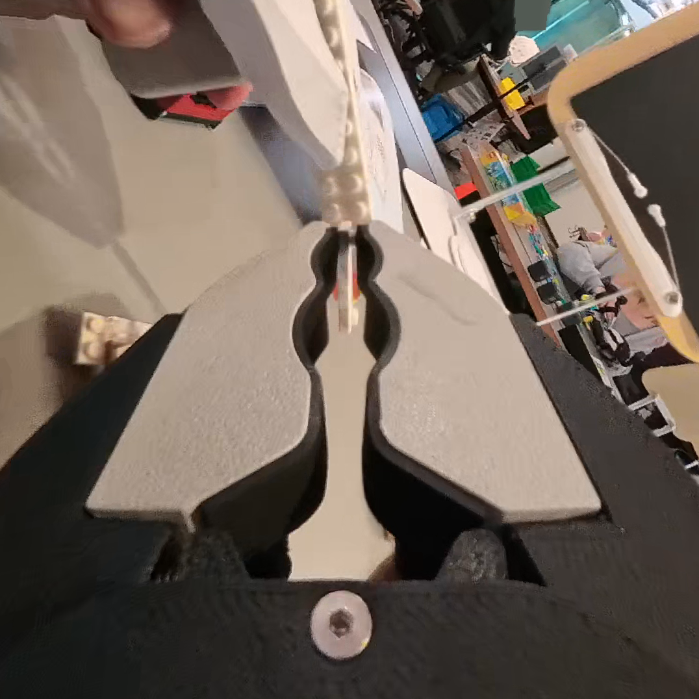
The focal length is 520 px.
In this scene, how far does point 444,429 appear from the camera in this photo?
0.253 feet

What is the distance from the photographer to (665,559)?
0.064m

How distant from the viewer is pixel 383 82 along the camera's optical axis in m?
0.572

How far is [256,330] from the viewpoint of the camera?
9.2cm

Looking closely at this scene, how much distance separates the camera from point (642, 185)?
1.602 ft

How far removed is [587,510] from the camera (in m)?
0.068

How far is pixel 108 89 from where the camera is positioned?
0.697 feet

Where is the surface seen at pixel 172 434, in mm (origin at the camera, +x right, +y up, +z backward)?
(-25, -11, -76)

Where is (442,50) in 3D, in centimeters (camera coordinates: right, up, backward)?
(71.5, 234.7, -369.3)

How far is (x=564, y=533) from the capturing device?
2.61 inches

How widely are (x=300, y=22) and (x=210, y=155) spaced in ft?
0.517

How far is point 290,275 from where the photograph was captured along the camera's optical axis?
10.5 cm

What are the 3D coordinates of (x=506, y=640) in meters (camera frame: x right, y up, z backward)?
(0.015, -0.026, -0.054)
